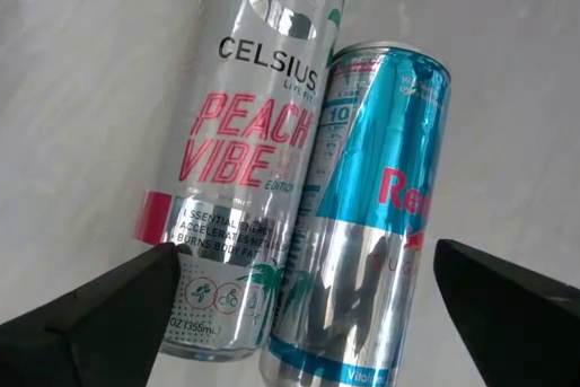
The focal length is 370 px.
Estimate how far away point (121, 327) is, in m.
0.078
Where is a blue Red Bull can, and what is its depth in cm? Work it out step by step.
Position in the image: (362, 226)
Edges: (298, 214), (423, 242)
Span in the image = sqrt((423 - 298)^2 + (242 - 214)^2) = 128 px
Actual span: about 4.2 cm
Depth = focal length * actual span / span in the image = 370 * 4.2 / 128 = 12.1 cm
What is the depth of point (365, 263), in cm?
11.4
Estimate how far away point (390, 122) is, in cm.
11.9
